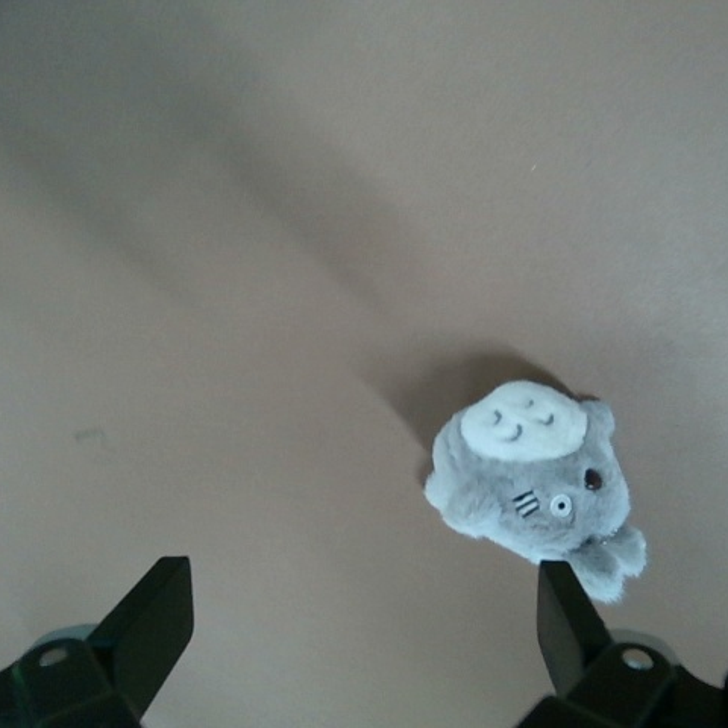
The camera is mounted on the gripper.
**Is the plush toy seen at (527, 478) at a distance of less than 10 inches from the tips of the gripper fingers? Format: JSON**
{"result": true}

